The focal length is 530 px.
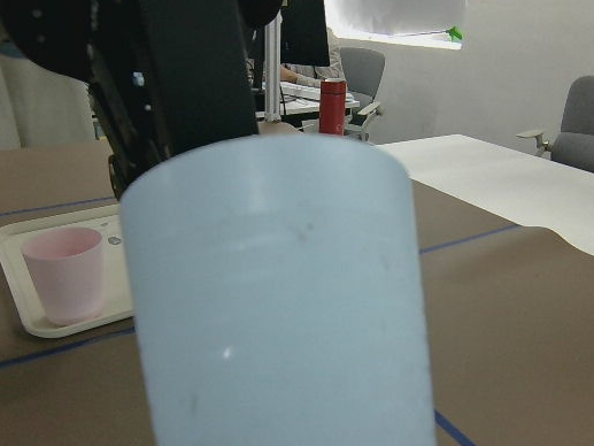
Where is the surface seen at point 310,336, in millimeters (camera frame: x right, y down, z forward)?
(3, 21, 99)

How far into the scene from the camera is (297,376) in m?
0.098

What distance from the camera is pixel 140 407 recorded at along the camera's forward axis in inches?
17.30

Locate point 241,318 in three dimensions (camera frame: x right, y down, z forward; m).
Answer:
(-0.010, 0.018, 0.099)

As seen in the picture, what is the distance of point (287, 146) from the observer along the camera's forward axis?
10.4 centimetres

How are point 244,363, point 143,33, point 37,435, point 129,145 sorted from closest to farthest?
point 244,363
point 143,33
point 129,145
point 37,435

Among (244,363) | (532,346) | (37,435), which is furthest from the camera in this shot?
(532,346)

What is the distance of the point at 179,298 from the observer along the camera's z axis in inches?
4.11

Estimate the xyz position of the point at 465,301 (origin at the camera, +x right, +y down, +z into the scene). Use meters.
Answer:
(0.194, 0.090, 0.606)

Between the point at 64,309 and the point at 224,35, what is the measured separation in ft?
1.544

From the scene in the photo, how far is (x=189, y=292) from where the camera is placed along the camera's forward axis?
0.103m

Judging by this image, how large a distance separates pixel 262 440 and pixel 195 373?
18 mm

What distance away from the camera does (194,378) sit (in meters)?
0.103

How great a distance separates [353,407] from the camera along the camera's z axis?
0.100 metres

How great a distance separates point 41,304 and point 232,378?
51.1 centimetres

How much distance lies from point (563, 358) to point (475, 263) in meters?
0.202

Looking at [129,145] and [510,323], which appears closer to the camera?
[129,145]

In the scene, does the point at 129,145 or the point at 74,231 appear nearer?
the point at 129,145

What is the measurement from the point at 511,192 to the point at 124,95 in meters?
1.240

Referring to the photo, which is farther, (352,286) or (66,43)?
(66,43)

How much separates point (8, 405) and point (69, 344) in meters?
0.088

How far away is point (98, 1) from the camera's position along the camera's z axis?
0.169m

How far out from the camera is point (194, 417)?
10.3 centimetres
